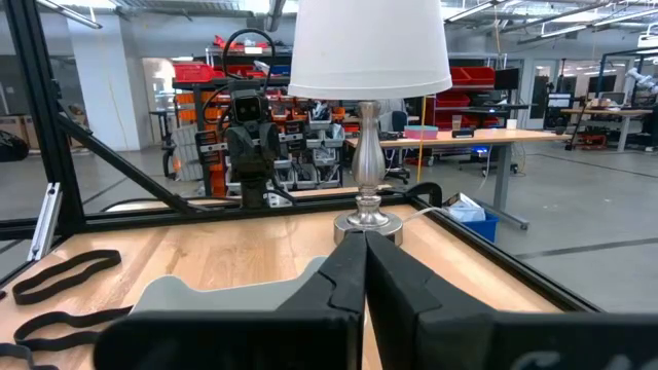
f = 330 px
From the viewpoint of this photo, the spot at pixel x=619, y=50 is 14.8 ft away.
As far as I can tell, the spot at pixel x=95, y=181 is 10.2 ft from the camera.
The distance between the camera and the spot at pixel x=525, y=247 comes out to 6.7 ft.
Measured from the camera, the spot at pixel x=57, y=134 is 1.9 ft away.
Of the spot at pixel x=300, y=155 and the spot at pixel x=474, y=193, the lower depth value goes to the spot at pixel x=300, y=155.
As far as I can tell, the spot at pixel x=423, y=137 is 6.5 ft from the camera.
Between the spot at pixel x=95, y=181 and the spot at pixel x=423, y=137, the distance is 9.8 ft.
